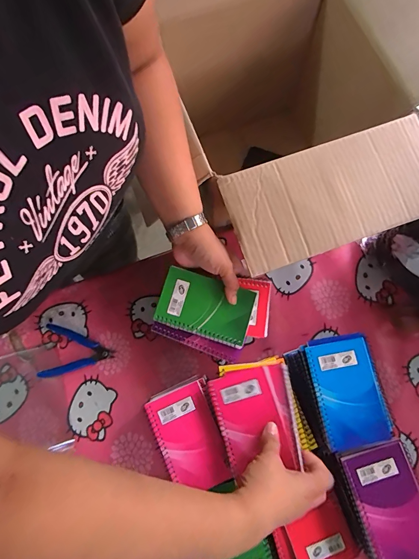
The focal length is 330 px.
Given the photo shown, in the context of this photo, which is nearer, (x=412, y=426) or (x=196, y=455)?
(x=196, y=455)

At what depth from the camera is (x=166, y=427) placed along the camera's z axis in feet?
1.483

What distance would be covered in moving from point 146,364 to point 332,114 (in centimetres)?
58.6

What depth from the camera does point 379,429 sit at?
42.6cm

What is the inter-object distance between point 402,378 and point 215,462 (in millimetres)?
319

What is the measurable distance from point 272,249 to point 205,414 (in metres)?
0.244

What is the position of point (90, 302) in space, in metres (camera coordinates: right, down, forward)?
(-0.204, 0.039, 0.561)

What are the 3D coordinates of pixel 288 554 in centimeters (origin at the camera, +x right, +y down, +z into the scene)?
(10.5, 36.4, 43.5)

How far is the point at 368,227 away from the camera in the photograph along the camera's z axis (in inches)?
16.99

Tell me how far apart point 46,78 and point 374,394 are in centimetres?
48.4

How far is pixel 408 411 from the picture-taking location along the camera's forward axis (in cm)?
50.2

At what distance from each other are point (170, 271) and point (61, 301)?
22.4 cm

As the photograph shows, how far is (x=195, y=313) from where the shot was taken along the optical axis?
0.466 m

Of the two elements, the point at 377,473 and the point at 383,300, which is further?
the point at 383,300

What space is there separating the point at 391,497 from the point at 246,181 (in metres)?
0.446

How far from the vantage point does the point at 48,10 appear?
18.8 centimetres

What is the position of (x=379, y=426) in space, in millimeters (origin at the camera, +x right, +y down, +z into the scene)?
(222, 191, 427)

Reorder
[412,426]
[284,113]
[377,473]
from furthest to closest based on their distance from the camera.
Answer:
[284,113]
[412,426]
[377,473]

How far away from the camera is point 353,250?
0.566m

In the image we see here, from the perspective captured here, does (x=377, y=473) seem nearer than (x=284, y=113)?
Yes

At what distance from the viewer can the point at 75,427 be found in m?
0.507

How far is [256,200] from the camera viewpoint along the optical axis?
439 millimetres

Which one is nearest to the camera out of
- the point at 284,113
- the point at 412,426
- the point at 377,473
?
the point at 377,473
